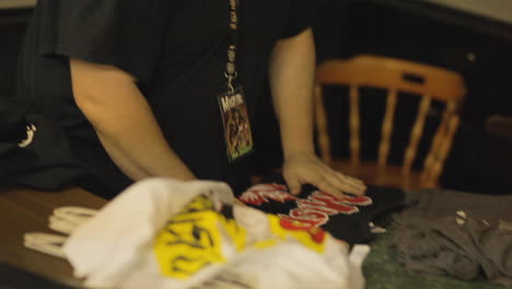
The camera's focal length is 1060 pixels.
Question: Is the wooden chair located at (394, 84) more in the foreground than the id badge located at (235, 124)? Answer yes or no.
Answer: No

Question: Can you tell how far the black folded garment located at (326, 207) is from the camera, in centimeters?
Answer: 204.9

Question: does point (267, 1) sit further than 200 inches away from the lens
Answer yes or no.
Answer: No

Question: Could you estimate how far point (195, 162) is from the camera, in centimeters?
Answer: 215.1

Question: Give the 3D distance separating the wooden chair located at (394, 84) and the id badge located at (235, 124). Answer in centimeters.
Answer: 116.7

